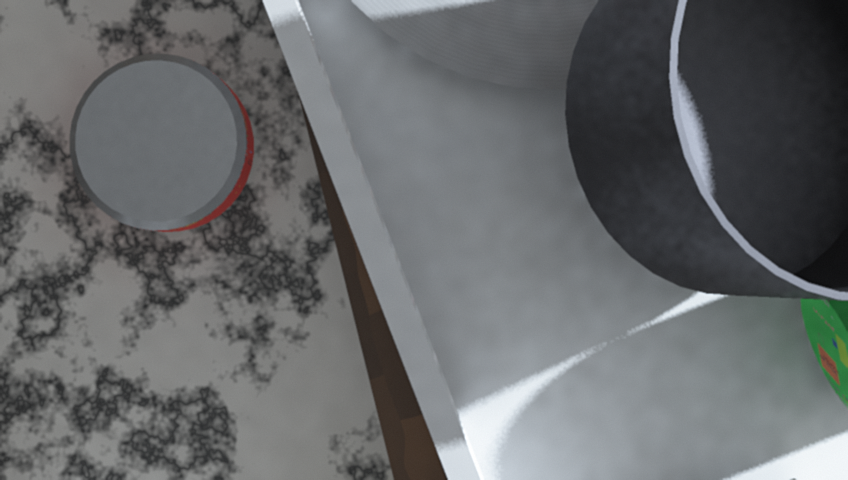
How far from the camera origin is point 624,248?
548mm

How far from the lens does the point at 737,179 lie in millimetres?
566

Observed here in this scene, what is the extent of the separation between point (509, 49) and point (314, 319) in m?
0.166

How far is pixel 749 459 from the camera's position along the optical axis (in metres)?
0.614

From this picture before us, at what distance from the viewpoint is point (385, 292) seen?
54.3cm

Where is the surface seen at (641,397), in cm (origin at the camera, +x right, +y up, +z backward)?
(10.9, -7.9, -61.4)

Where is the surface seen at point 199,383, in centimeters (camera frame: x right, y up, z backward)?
(-11.3, -7.2, -61.8)

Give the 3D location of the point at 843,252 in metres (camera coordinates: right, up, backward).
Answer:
(0.193, -0.006, -0.566)

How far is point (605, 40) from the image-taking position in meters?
0.514

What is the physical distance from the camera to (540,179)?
0.616 meters

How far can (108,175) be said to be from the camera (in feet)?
1.920

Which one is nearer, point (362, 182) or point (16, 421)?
point (362, 182)

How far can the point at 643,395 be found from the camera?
614 millimetres

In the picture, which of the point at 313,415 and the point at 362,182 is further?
the point at 313,415

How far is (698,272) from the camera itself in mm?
515

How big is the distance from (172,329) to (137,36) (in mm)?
149

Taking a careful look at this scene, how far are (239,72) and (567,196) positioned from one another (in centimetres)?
17.7

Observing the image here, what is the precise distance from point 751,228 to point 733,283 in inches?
2.69

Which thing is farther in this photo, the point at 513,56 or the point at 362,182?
the point at 513,56

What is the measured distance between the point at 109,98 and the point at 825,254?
346mm

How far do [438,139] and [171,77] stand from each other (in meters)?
0.134
